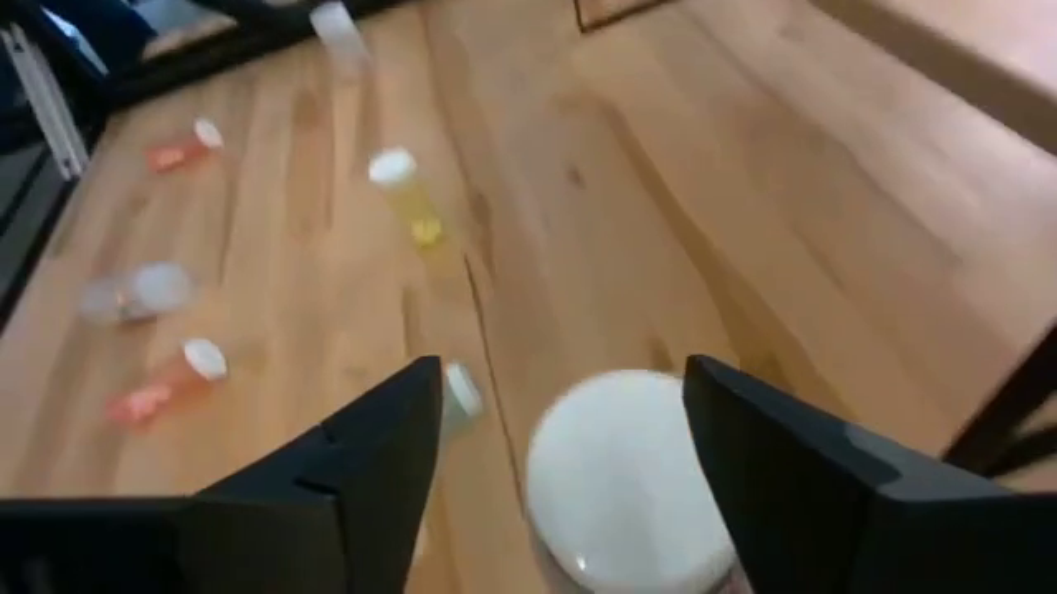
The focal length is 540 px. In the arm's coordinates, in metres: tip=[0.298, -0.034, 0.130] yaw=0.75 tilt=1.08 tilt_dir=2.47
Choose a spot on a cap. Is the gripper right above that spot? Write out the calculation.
Cap: at (628, 484)
Spot straight below the gripper: (642, 553)
Gap right in the image ≈ -0.002 m
Gap up in the image ≈ 0.027 m
Image right, in the arm's axes = (cos(yaw), sin(yaw)) = (cos(0.75), sin(0.75)) = (0.732, 0.682)
Image up, in the arm's axes = (-sin(yaw), cos(yaw)) = (-0.682, 0.732)
Move = gap right × image right + gap up × image up = -0.002 × (0.732, 0.682) + 0.027 × (-0.682, 0.732) = (-0.020, 0.018) m
Goal = tip + move = (0.298, -0.034) + (-0.020, 0.018) = (0.278, -0.016) m
Distance to move = √((-0.020)² + 0.018²) = 0.027 m
Lined up (within 0.02 m)? 0.027 ≥ 0.02, so no
